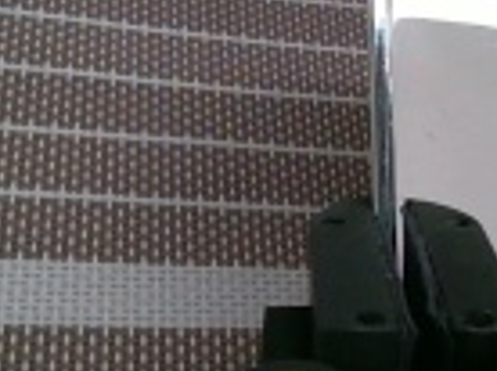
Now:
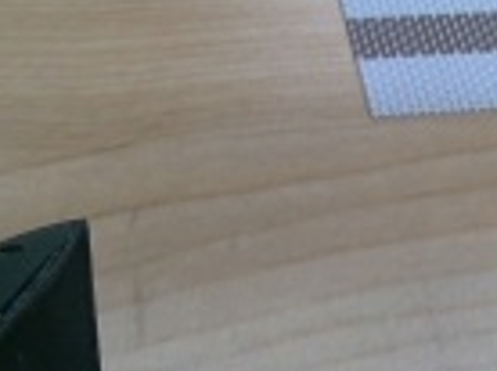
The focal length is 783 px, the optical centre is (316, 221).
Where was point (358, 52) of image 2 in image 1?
out of view
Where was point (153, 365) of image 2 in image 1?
out of view
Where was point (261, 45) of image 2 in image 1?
out of view
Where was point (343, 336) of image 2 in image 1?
out of view
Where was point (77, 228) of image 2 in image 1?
on the gripper
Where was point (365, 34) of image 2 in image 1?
out of view
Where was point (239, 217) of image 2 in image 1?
out of view
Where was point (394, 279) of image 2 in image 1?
out of view
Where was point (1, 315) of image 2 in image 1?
on the gripper
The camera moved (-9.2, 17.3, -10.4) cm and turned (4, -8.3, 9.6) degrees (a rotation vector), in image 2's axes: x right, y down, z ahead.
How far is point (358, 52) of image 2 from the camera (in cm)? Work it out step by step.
In image 1: out of view, so can't triangulate
Depth by eye ≈ 15.4 cm
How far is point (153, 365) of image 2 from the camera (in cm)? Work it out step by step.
In image 1: out of view, so can't triangulate
Depth by eye ≈ 11.7 cm
